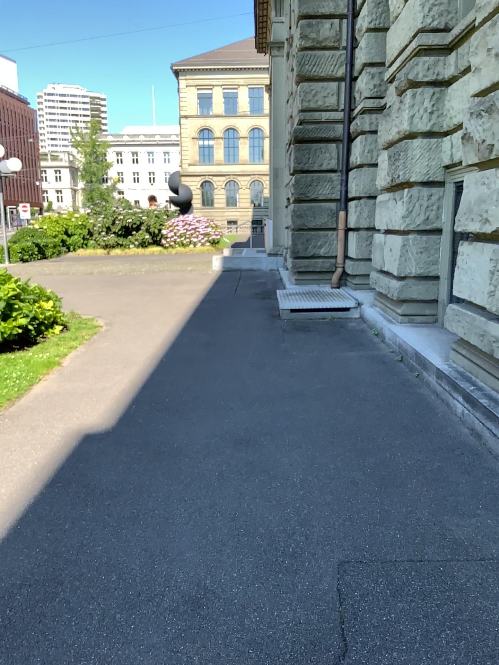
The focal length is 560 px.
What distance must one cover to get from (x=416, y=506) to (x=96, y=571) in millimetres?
1568

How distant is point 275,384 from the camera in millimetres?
4742

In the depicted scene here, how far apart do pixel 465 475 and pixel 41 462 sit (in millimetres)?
2483

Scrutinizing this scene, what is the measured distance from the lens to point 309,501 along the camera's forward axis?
2.89 m

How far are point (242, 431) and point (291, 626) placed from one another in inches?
71.7

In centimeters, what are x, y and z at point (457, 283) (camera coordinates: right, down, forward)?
(170, -34, 453)

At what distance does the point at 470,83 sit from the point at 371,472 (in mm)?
2997

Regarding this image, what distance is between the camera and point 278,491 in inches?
119

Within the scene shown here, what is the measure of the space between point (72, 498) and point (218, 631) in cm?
125

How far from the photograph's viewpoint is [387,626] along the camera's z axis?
2.05 meters

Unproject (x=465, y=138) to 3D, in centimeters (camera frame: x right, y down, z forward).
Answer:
(165, -142, 422)

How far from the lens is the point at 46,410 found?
4.25 meters

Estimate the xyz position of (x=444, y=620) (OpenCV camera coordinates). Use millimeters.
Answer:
(726, 1095, 2059)

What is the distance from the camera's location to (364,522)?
2.69 metres

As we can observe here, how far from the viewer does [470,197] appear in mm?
4219

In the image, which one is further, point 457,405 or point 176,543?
point 457,405

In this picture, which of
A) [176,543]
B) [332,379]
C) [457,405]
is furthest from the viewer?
[332,379]

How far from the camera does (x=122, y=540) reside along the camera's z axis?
2578mm

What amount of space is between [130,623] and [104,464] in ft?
4.51

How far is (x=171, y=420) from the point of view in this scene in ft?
13.2

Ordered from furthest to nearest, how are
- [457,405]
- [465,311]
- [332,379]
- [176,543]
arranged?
[332,379]
[465,311]
[457,405]
[176,543]

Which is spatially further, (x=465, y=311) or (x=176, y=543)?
(x=465, y=311)
